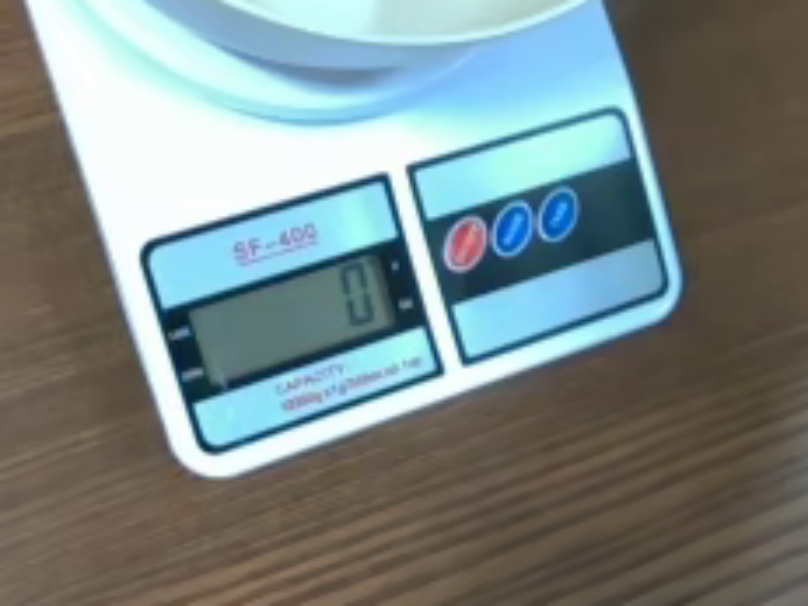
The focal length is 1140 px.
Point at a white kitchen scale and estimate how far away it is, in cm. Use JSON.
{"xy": [386, 232], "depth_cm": 29.7}
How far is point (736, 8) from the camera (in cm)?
35.9
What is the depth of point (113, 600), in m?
0.29
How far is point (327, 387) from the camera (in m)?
0.29
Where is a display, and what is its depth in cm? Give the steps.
Position in the image: (278, 324)
Opposite edges: (199, 351), (385, 289)
Size in the image = √((385 - 199)² + (351 - 289)²) = 196 px
Physical size ≈ 5.1 cm
Depth = focal length · physical size / size in the image = 1140 · 5.1 / 196 = 29.7 cm
